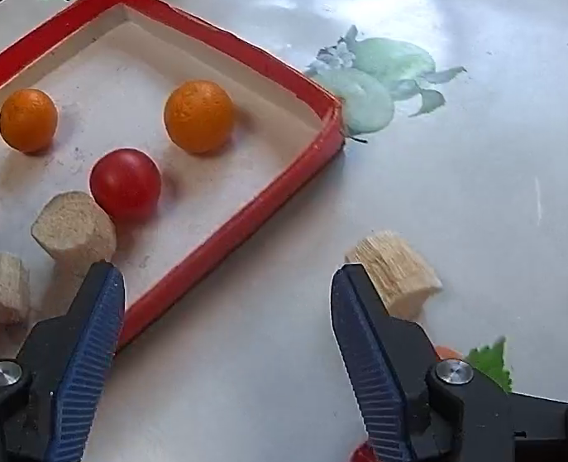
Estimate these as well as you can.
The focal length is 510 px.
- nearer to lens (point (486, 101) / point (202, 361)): Point (202, 361).
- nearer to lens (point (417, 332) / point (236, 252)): Point (417, 332).
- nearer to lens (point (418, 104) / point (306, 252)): Point (306, 252).
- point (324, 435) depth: 175 mm.
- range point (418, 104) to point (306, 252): 99 mm.
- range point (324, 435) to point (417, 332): 95 mm.
